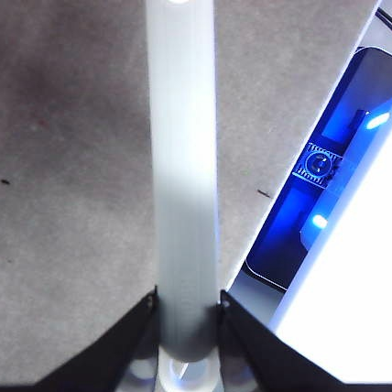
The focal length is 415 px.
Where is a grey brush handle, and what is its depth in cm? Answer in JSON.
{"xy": [183, 182], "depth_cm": 10.9}
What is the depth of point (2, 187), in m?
0.257
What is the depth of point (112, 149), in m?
0.252
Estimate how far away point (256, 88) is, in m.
0.244
